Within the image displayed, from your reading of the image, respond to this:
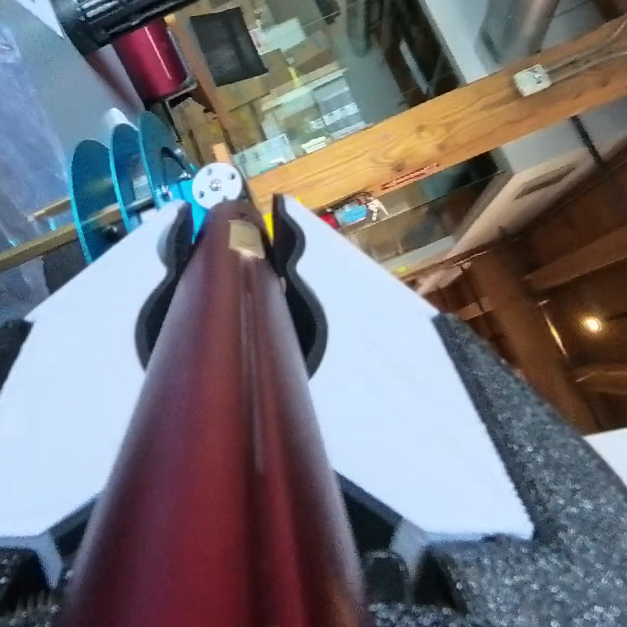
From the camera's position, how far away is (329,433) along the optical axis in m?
0.077

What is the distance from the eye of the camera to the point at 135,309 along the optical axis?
92 millimetres

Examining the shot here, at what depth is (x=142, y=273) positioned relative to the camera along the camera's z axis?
10.0 centimetres

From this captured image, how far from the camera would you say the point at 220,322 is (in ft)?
0.258

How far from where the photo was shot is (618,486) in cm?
7.6

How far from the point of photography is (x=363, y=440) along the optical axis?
77mm

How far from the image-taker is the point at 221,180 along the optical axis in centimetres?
20.7

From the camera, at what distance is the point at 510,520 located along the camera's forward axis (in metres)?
0.070
